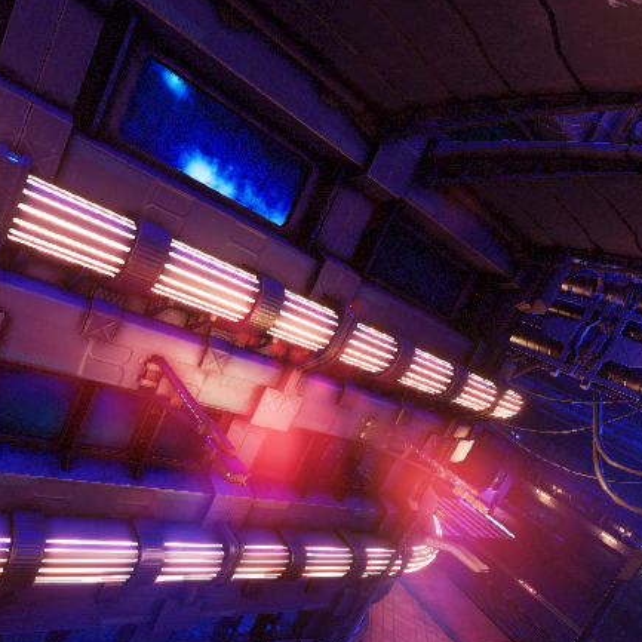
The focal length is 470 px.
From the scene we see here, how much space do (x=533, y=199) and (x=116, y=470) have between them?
28.1 feet

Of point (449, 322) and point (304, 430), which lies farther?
point (449, 322)

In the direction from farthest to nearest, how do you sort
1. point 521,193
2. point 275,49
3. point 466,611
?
1. point 466,611
2. point 521,193
3. point 275,49

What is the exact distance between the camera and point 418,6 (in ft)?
17.2

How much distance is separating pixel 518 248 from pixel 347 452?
5933 millimetres

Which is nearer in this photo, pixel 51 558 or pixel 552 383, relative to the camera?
pixel 51 558

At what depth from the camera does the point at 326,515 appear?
10487mm

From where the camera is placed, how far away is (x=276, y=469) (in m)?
10.2

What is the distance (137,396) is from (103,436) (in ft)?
2.94

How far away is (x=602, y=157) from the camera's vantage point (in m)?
6.44

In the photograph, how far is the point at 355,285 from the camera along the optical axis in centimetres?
868

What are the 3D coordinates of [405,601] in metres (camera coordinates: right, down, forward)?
(3.35, 11.25, 18.19)

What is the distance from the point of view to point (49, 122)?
18.1 ft

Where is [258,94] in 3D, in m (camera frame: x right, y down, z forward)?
(-0.90, -3.14, 6.95)

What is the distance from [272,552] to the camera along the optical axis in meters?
8.85

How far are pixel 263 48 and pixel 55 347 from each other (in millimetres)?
4951

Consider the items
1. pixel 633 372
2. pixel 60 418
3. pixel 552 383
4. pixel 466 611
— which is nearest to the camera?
pixel 60 418

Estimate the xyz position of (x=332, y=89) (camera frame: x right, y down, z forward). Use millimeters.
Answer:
(140, -3274, 7181)

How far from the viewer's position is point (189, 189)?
700cm

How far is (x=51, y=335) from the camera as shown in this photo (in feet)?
20.5

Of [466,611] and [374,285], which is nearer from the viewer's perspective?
[374,285]

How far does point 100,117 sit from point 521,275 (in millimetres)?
9074

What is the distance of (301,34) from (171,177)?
8.37ft
